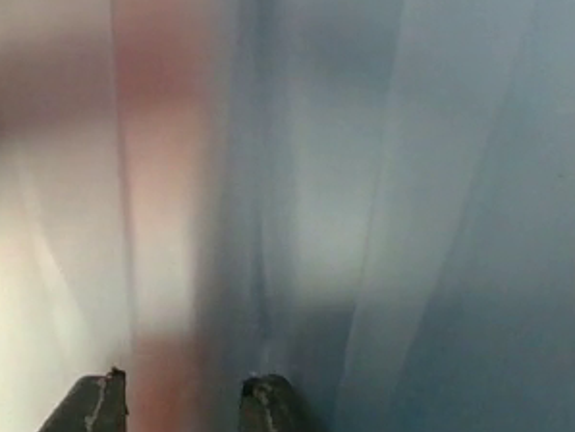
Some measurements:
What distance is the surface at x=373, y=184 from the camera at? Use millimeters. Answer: 91mm
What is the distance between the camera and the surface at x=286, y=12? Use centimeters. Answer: 9.2cm
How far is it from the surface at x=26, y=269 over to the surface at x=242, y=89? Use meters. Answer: 0.036m
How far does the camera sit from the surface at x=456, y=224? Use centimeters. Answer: 8.8cm
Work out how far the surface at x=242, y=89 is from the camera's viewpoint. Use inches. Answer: 3.6in
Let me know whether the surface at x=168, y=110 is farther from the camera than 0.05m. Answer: Yes
